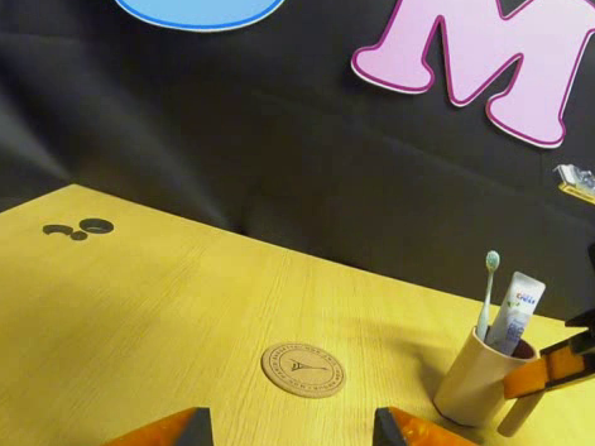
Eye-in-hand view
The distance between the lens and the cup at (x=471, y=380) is 33.7cm.
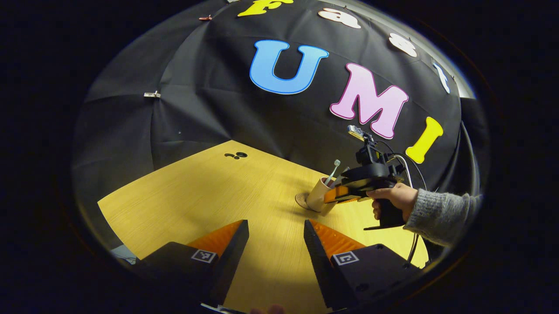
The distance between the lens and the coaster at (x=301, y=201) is 42.3cm.
